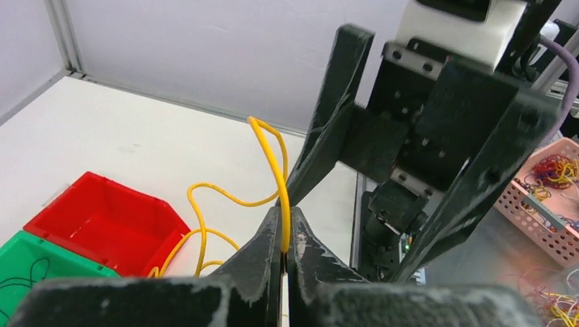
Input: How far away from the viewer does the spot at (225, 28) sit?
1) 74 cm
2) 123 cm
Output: 1)
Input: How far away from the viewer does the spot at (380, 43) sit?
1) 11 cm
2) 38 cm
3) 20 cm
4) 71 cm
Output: 4)
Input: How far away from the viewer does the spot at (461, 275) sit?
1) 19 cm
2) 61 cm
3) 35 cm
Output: 2)
